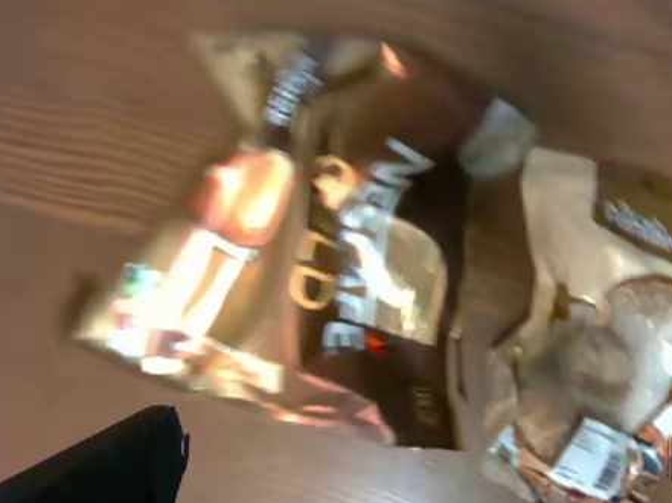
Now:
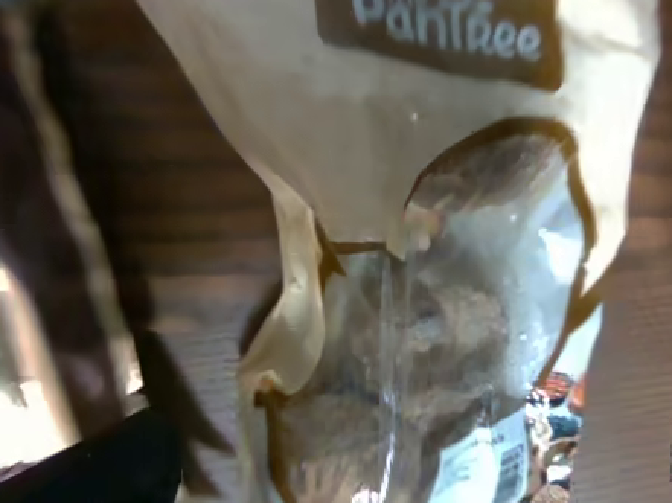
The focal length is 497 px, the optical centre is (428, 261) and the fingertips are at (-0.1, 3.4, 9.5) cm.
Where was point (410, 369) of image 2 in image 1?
[580, 380]
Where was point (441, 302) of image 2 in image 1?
[603, 353]
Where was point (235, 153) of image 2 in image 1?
[528, 253]
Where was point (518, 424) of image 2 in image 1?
[625, 443]
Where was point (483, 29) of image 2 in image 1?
[659, 237]
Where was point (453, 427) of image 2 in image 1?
[592, 415]
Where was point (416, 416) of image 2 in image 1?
[577, 400]
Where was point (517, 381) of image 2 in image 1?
[630, 418]
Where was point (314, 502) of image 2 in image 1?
[525, 410]
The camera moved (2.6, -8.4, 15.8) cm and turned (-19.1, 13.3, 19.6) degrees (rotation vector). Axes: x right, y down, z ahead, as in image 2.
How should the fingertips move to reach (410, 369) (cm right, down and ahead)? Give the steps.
Match in image 1: (580, 380)
Lens distortion: small
Corrected for the turn = (580, 380) rotated by (19.1, -13.3, -19.6) degrees = (462, 177)
Shift in y = 177 - 369 = -192 px
Pixels from centre = 177 - 261 = -84 px
Depth = (focal length * move down - pixels from centre * move ahead) / shift = (497 * (-8.4) - (-84) * 15.8) / (-192) = (-4174.8 - (-1327.2)) / (-192) = -2847.6 / (-192) = 14.8 cm
Right of the camera = (x - centre x) * depth / focal length = (410 - 428) * 14.8 / 497 = -0.5 cm
Down from the camera = (y - centre y) * depth / focal length = (369 - 261) * 14.8 / 497 = 3.2 cm
From the fingertips = (right, down, depth) - fingertips = (-0.5, 3.2, 14.8) - (-0.1, 3.4, 9.5) = (-0.4, -0.2, 5.3) cm
Between the fingers? no
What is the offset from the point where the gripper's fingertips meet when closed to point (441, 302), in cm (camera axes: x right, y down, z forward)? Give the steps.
Match in image 1: (603, 353)
Lens distortion: small
Corrected for the turn = (603, 353) rotated by (19.1, -13.3, -19.6) degrees = (475, 145)
Shift in y = 145 - 302 = -157 px
Pixels from centre = 145 - 261 = -116 px
Depth = (focal length * move down - pixels from centre * move ahead) / shift = (497 * (-8.4) - (-116) * 15.8) / (-157) = (-4174.8 - (-1832.8)) / (-157) = -2342 / (-157) = 14.9 cm
Right of the camera = (x - centre x) * depth / focal length = (441 - 428) * 14.9 / 497 = 0.4 cm
Down from the camera = (y - centre y) * depth / focal length = (302 - 261) * 14.9 / 497 = 1.2 cm
From the fingertips = (right, down, depth) - fingertips = (0.4, 1.2, 14.9) - (-0.1, 3.4, 9.5) = (0.5, -2.2, 5.4) cm
Between the fingers? no
